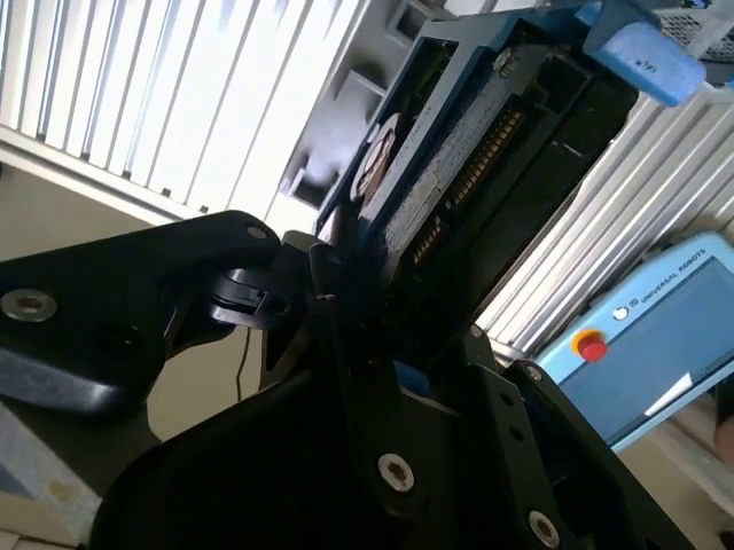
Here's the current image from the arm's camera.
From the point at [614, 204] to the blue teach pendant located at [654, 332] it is 17 centimeters.
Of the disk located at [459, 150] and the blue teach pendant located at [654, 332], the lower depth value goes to the disk.
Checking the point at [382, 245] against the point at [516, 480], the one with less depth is the point at [516, 480].
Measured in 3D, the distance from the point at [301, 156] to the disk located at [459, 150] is 36 centimeters.
